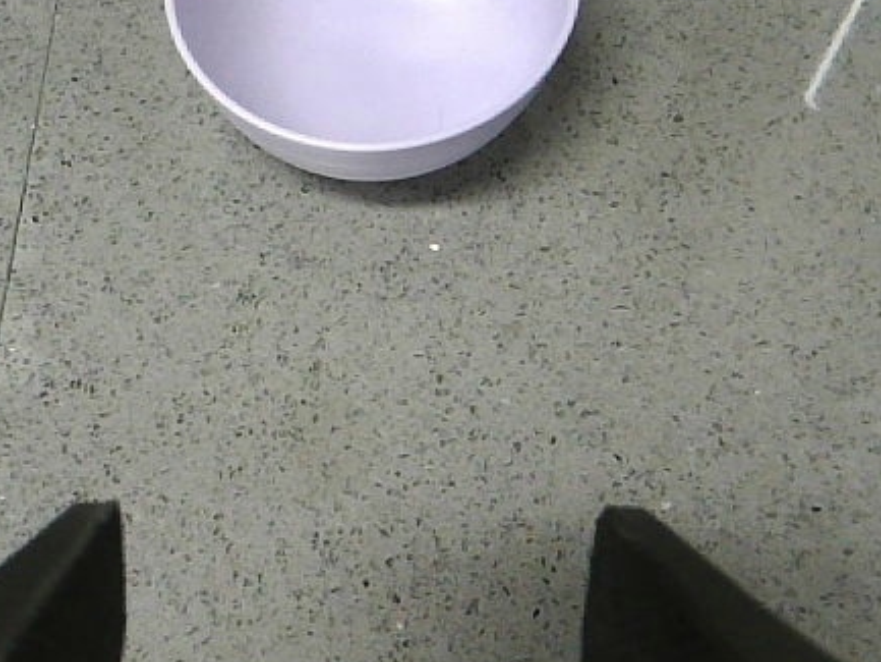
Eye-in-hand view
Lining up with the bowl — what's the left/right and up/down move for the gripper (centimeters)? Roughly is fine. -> 1 centimeter right, 4 centimeters up.
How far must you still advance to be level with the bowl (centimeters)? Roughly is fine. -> 29 centimeters.
